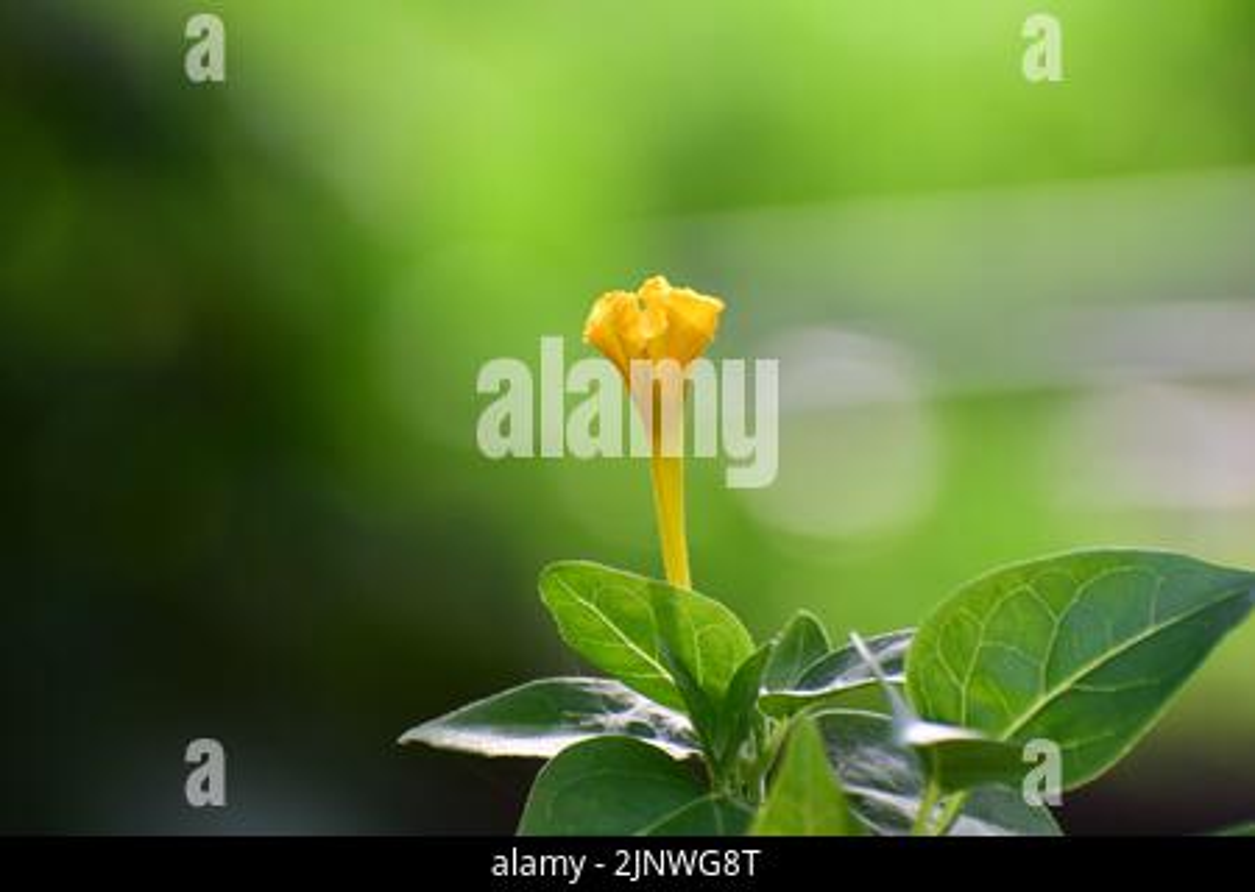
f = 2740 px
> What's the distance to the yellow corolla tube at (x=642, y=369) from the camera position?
37.1 cm
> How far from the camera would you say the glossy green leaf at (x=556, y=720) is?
34.9 cm
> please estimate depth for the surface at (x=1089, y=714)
31.9 cm
